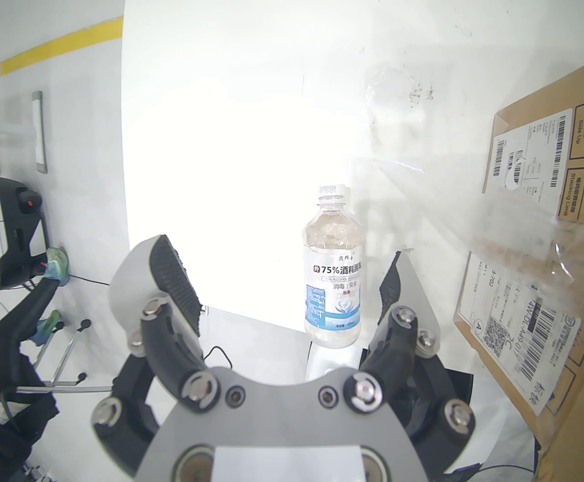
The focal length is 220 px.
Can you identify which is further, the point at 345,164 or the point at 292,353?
the point at 292,353

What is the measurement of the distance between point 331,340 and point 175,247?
0.271 metres

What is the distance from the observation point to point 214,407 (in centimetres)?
5.6

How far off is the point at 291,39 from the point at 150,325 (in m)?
0.311

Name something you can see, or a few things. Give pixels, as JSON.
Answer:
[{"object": "clear bottle", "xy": [331, 273]}, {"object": "crumpled clear plastic film", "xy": [394, 90]}, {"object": "box", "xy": [524, 297]}]

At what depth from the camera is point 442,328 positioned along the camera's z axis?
26.2 centimetres

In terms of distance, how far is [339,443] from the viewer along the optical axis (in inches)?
2.05

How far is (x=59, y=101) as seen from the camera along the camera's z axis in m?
1.114

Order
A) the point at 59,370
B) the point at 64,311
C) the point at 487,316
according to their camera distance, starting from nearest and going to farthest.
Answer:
the point at 487,316
the point at 59,370
the point at 64,311

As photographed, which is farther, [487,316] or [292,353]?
[292,353]

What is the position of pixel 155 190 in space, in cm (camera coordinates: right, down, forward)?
(-20.0, -8.2, 33.3)

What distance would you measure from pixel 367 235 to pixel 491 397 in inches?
26.72

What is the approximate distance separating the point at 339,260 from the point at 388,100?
0.586 feet

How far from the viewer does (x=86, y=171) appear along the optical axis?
45.89 inches

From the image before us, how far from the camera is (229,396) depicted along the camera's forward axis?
58mm

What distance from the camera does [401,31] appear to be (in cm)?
20.6

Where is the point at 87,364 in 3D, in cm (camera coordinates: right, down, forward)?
(-155.7, 95.9, 160.7)

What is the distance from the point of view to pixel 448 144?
0.218 m
